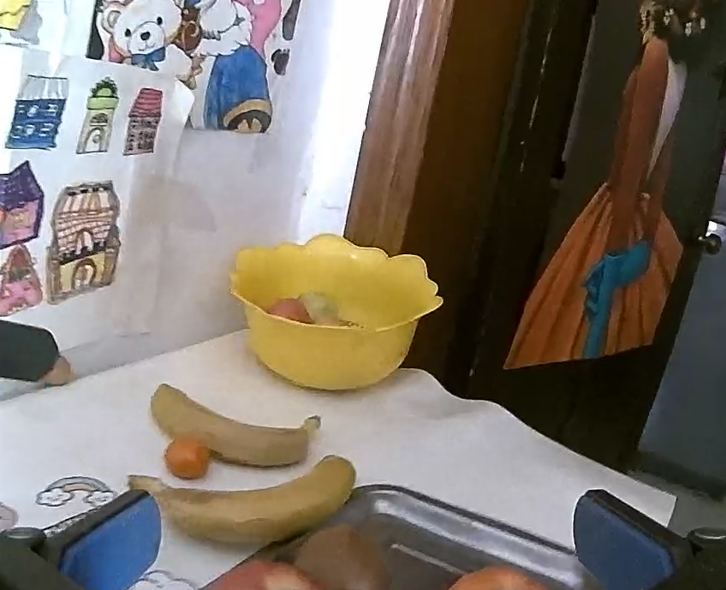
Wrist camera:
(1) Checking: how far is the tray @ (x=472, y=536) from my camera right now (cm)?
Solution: From the viewpoint of this photo, the tray @ (x=472, y=536) is 43.5 cm away.
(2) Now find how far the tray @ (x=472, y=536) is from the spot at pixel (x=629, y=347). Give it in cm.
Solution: The spot at pixel (x=629, y=347) and the tray @ (x=472, y=536) sit about 105.0 cm from each other.
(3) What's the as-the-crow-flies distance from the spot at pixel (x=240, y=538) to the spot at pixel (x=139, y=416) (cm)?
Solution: The estimated distance from the spot at pixel (x=139, y=416) to the spot at pixel (x=240, y=538) is 19.3 cm.
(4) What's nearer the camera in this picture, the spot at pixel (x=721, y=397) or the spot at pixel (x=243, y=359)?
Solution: Between the spot at pixel (x=721, y=397) and the spot at pixel (x=243, y=359), the one more in the foreground is the spot at pixel (x=243, y=359).
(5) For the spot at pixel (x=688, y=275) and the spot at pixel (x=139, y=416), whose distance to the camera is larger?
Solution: Between the spot at pixel (x=688, y=275) and the spot at pixel (x=139, y=416), the object deeper in the scene is the spot at pixel (x=688, y=275).
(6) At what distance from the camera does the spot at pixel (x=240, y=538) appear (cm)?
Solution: In camera coordinates, the spot at pixel (x=240, y=538) has a depth of 37.7 cm.
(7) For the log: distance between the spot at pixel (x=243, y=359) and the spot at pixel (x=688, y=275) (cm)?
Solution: The spot at pixel (x=243, y=359) and the spot at pixel (x=688, y=275) are 121.6 cm apart.
